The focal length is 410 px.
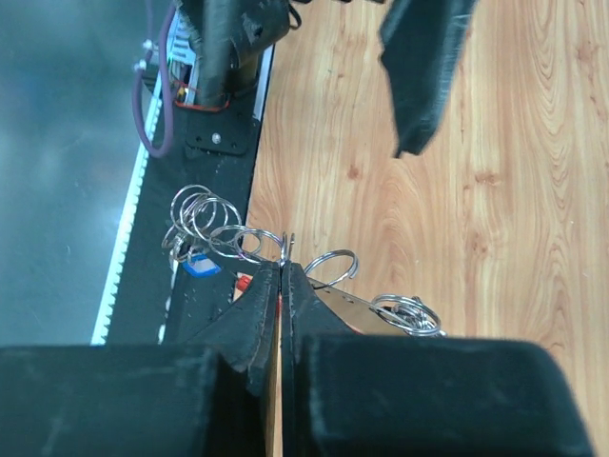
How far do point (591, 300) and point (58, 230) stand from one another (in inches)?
23.88

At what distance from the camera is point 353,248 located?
46.5 centimetres

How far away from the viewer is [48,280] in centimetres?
39.9

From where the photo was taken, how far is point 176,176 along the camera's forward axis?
446mm

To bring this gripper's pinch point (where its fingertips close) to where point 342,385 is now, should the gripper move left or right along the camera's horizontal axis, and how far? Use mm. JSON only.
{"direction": "right", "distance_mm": 18}

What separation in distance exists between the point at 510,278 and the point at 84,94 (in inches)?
21.21

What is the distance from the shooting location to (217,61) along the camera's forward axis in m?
0.10

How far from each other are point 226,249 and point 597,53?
0.59 metres

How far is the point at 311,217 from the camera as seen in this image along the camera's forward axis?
0.47m

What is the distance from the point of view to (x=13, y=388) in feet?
0.10

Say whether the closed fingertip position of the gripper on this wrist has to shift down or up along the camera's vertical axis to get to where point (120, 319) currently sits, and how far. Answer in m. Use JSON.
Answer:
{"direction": "down", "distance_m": 0.075}

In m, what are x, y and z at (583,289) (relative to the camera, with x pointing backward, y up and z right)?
(-0.500, -0.072, 0.329)

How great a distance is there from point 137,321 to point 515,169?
48.0 centimetres

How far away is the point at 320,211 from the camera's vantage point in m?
0.47

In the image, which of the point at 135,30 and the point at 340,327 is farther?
the point at 135,30

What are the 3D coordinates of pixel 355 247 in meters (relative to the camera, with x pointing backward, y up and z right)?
(-0.466, -0.021, 0.056)

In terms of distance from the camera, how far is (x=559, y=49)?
0.59 meters

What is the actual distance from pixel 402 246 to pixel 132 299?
299mm

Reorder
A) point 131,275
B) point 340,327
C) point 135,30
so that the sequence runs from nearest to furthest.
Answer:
point 340,327, point 131,275, point 135,30

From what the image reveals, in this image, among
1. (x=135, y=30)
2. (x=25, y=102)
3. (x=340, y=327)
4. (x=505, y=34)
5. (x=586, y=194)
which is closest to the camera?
(x=340, y=327)

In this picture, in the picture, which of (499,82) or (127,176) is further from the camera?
(499,82)

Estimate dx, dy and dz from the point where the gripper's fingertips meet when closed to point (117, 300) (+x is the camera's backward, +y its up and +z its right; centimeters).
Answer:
(-25.5, -5.6, -17.5)

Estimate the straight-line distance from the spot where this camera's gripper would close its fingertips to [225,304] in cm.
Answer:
29.1

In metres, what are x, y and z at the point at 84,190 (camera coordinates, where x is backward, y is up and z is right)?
(-0.427, 0.041, -0.239)

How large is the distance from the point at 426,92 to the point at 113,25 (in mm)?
494

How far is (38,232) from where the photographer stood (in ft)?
1.34

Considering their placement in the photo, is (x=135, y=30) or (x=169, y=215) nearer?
(x=169, y=215)
